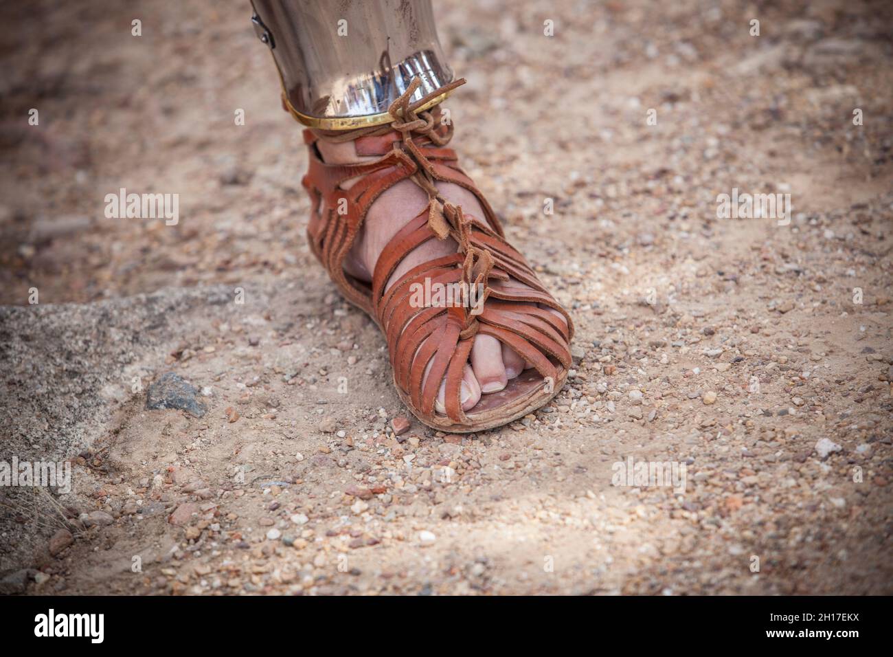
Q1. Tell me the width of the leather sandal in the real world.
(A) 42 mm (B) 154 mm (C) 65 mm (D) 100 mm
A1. (D) 100 mm

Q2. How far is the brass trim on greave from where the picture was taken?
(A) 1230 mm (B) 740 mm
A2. (B) 740 mm

